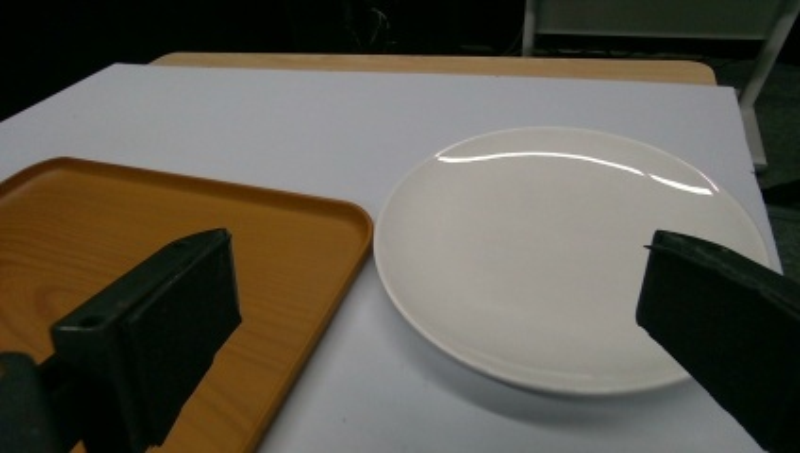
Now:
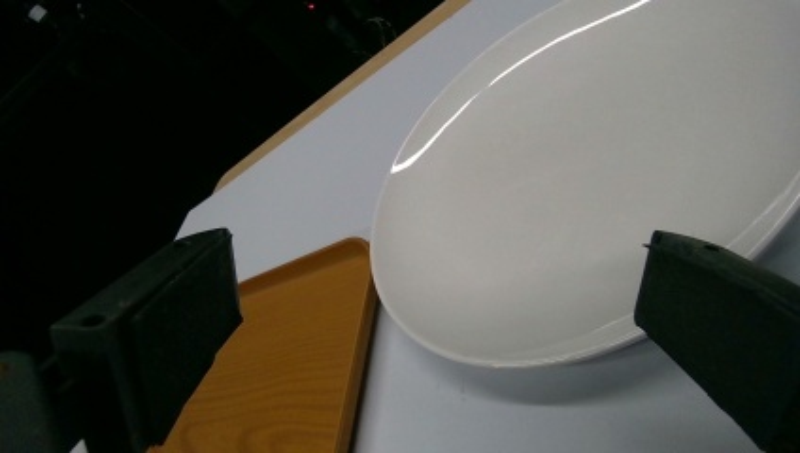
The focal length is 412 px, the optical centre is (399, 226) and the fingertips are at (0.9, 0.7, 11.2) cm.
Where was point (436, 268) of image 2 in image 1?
[435, 268]
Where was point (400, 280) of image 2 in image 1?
[400, 265]
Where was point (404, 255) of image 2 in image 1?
[408, 243]
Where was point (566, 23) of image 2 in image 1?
[598, 152]
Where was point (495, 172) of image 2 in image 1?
[513, 218]
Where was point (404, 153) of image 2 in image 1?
[450, 152]
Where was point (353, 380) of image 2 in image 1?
[320, 326]
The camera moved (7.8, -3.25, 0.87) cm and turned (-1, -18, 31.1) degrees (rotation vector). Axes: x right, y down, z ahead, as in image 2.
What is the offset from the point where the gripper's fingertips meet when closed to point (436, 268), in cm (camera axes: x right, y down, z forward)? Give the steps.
In image 1: (435, 268)
Lens distortion: small
With the camera's turn undone = (435, 268) rotated by (1, 18, -31.1) degrees = (584, 201)
Disparity in x = 584 − 436 = 148 px
Pixels from centre = 584 − 399 = 185 px
Depth = (focal length × move right − pixels from centre × move ahead) / disparity = (412 × 7.8 − 185 × 0.87) / 148 = (3213.6 − 160.95) / 148 = 3052.65 / 148 = 20.6 cm
Right of the camera = (x − centre x) × depth / focal length = (436 − 399) × 20.6 / 412 = 1.9 cm
Down from the camera = (y − centre y) × depth / focal length = (268 − 226) × 20.6 / 412 = 2.1 cm
Offset = (right, down, depth) − fingertips = (1.9, 2.1, 20.6) − (0.9, 0.7, 11.2) = (1.0, 1.4, 9.4) cm
Would the fingertips close on that exact spot? no
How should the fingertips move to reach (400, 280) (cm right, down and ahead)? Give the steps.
In image 1: (400, 265)
Lens distortion: small
With the camera's turn undone = (400, 265) rotated by (1, 18, -31.1) degrees = (547, 218)
Disparity in x = 547 − 400 = 147 px
Pixels from centre = 547 − 399 = 148 px
Depth = (focal length × move right − pixels from centre × move ahead) / disparity = (412 × 7.8 − 148 × 0.87) / 147 = (3213.6 − 128.76) / 147 = 3084.84 / 147 = 21.0 cm
Right of the camera = (x − centre x) × depth / focal length = (400 − 399) × 21.0 / 412 = 0.1 cm
Down from the camera = (y − centre y) × depth / focal length = (280 − 226) × 21.0 / 412 = 2.8 cm
Offset = (right, down, depth) − fingertips = (0.1, 2.8, 21.0) − (0.9, 0.7, 11.2) = (-0.8, 2.1, 9.8) cm
Would the fingertips close on that exact spot? no
